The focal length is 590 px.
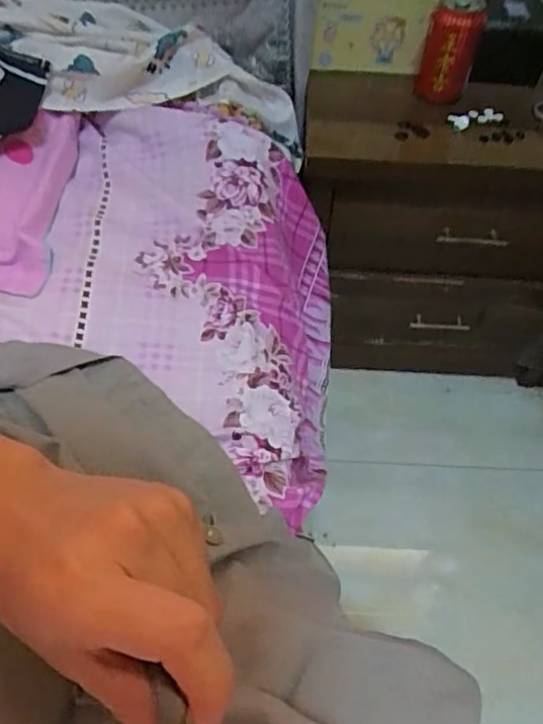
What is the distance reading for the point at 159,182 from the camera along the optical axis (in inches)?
25.11

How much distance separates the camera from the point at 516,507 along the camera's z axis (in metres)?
0.931

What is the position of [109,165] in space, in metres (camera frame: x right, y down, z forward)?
(-0.181, -0.220, 0.652)

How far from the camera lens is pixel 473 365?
103.2cm

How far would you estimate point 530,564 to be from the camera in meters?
0.892

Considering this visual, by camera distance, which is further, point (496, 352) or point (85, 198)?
point (496, 352)

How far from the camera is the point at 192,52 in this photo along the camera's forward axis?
688 millimetres

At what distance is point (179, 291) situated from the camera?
570 millimetres

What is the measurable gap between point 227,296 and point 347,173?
261 mm

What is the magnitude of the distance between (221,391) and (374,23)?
519 mm

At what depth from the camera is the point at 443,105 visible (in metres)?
0.740

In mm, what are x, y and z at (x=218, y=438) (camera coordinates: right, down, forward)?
(-45, 65, 500)

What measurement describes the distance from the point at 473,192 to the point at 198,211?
1.132 ft

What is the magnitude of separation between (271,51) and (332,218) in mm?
231

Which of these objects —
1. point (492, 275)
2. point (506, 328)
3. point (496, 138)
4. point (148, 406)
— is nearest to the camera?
point (148, 406)

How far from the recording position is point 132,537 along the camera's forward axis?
20.8 cm

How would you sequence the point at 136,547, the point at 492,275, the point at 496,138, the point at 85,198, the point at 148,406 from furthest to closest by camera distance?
the point at 492,275 → the point at 496,138 → the point at 85,198 → the point at 148,406 → the point at 136,547

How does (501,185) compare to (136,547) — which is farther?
(501,185)

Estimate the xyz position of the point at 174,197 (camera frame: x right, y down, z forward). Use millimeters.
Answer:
(-104, -176, 626)

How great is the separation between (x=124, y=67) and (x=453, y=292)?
54.1 centimetres

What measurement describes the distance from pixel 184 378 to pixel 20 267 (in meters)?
0.203

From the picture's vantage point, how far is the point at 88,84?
2.147ft
